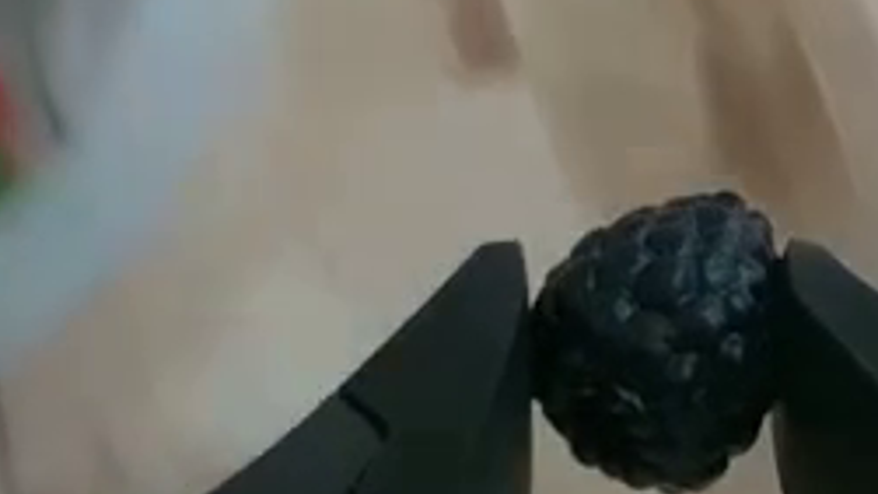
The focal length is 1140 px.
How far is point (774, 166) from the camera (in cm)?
17.9
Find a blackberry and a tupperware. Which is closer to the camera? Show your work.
Blackberry: at (655, 338), depth ≈ 9.7 cm
Tupperware: at (208, 1), depth ≈ 17.8 cm
Compare the depths: 9.7 < 17.8
Answer: blackberry
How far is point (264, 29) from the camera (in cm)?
17.8
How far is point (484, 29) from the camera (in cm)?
18.1
